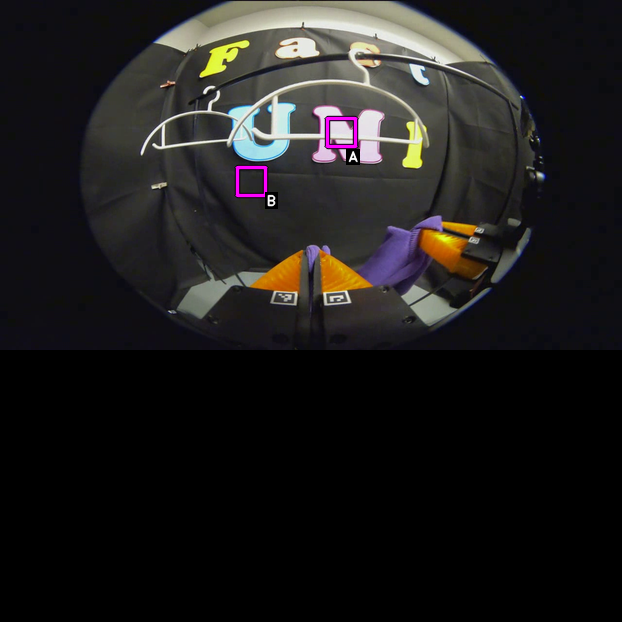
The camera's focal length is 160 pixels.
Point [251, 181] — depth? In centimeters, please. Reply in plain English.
The camera is 70.4 centimetres from point [251, 181].
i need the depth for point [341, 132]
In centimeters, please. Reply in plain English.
Roughly 66.8 centimetres.
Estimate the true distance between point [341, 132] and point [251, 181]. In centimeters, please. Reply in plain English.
~49.4 centimetres
